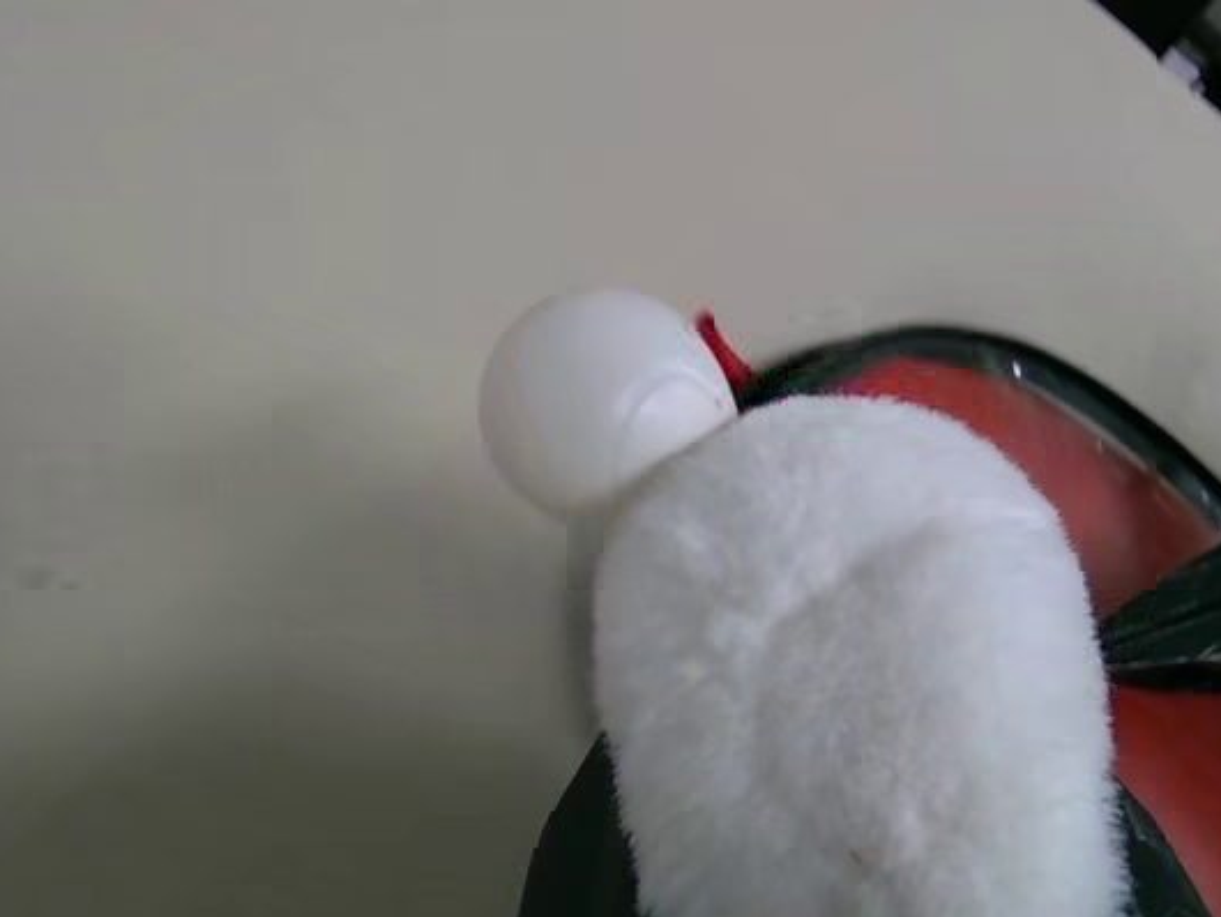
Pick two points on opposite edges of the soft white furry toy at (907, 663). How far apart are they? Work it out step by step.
Real size ≈ 3.9 cm
Edges: (611, 757), (1090, 606)
Size in the image = √((1090 - 611)² + (757 - 606)²) = 502 px
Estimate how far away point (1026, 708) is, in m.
0.062
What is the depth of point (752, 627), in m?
0.066
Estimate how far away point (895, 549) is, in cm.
6.6
